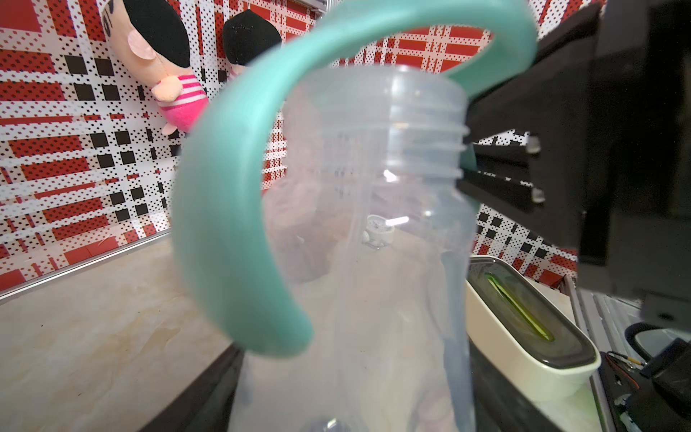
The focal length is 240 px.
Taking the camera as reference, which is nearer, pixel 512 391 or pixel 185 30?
pixel 512 391

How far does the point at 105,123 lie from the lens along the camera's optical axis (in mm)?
397

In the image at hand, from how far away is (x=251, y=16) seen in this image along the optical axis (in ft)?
1.454

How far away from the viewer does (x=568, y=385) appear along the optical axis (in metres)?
0.291

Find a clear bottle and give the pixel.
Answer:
(392, 243)

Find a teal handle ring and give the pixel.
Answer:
(224, 224)

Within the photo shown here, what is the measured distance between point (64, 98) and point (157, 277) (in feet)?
0.902

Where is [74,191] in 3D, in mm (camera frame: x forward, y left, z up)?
(397, 450, 34)

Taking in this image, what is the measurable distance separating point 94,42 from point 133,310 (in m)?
0.367

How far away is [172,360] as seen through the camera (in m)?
0.293

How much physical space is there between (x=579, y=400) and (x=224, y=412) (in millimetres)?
458

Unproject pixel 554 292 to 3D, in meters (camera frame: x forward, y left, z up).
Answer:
(0.509, -0.430, -0.154)

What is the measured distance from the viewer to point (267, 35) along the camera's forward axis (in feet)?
1.475

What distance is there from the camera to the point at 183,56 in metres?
0.360

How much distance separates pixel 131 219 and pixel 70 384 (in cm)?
30.4

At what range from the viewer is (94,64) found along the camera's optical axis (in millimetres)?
362

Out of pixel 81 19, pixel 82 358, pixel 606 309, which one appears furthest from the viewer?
pixel 606 309

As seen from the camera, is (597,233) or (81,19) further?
(81,19)

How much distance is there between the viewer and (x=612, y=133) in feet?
0.200
